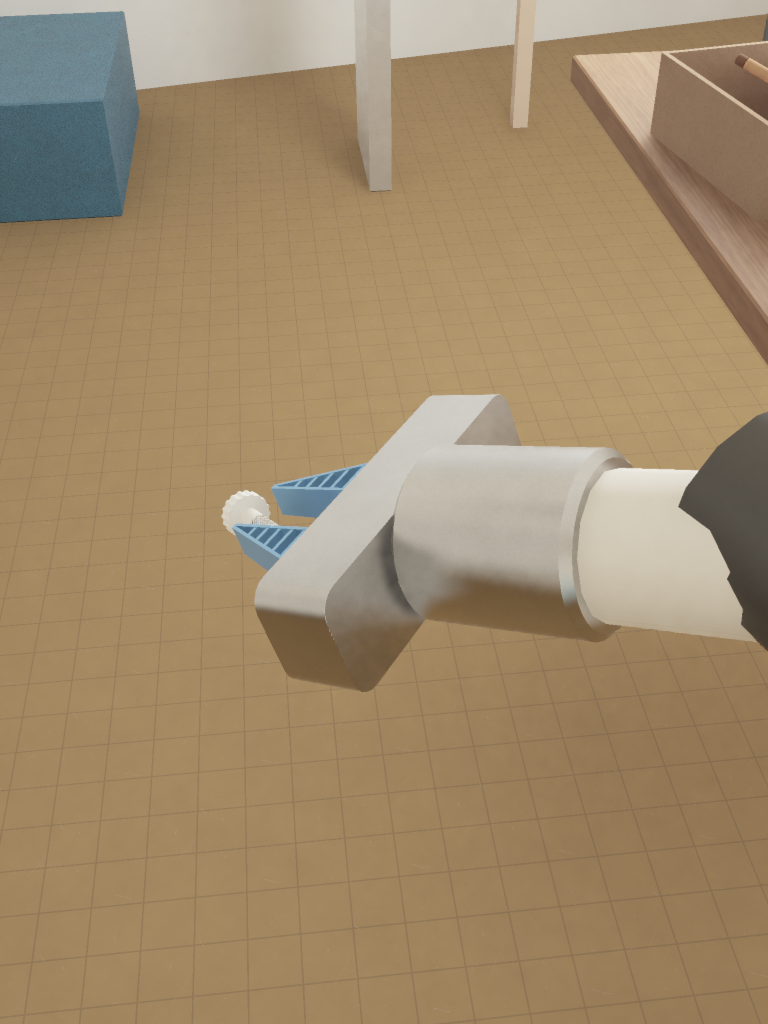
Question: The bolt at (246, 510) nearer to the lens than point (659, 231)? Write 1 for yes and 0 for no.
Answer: 1

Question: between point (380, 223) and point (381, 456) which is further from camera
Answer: Point (380, 223) is farther.

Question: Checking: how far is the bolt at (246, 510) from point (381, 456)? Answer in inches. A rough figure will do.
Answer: It's about 3 inches.

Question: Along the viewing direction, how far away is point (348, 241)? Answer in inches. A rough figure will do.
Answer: Close to 93 inches.

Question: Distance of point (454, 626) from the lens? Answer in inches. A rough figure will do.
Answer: The camera is 59 inches from point (454, 626).

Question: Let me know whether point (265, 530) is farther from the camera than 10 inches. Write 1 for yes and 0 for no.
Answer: 1

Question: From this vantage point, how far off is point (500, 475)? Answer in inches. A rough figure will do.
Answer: The camera is 14 inches from point (500, 475).

